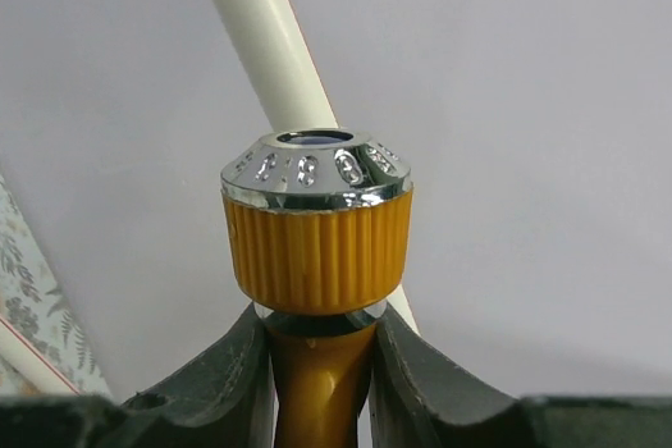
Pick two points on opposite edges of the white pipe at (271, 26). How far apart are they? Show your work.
True size ≈ 2.5 cm
Edges: (234, 43), (295, 16)
Apparent size = sqrt((295 - 234)^2 + (43 - 16)^2) = 67 px
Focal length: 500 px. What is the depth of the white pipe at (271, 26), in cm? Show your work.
Distance from the camera = focal length * true size / apparent size = 500 * 2.5 / 67 = 18.7 cm
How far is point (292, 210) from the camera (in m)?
0.096
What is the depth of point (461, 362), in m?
0.618
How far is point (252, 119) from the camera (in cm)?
56.4
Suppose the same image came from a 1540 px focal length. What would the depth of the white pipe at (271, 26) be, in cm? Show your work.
Distance from the camera = focal length * true size / apparent size = 1540 * 2.5 / 67 = 57.5 cm
